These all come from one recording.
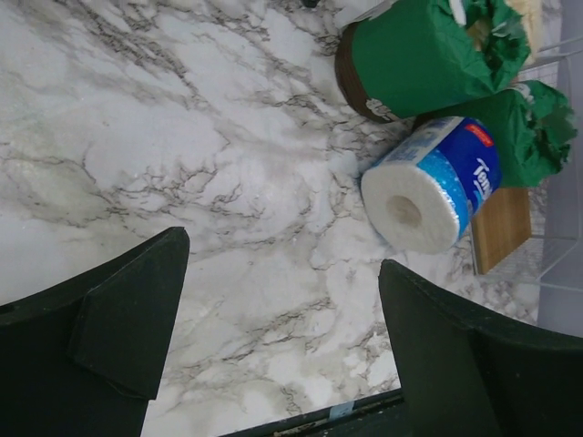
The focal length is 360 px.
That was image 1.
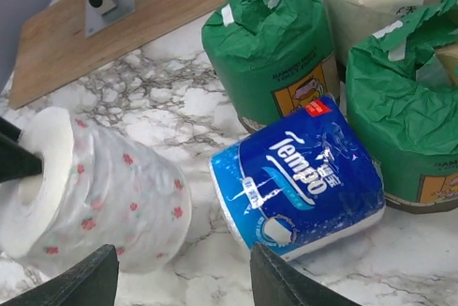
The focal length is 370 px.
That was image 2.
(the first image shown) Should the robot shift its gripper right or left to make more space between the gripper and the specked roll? left
